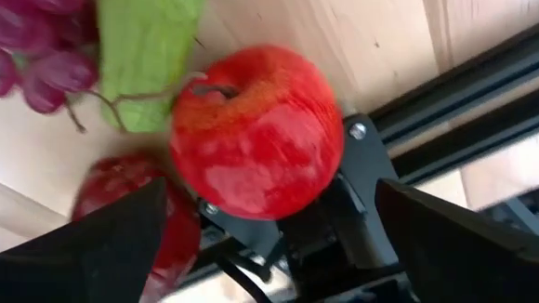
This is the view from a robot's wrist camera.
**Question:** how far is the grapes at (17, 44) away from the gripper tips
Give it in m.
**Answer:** 0.099 m

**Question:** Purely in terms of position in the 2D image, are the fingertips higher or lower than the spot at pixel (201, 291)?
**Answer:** higher

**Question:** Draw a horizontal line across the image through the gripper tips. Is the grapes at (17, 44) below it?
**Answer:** no

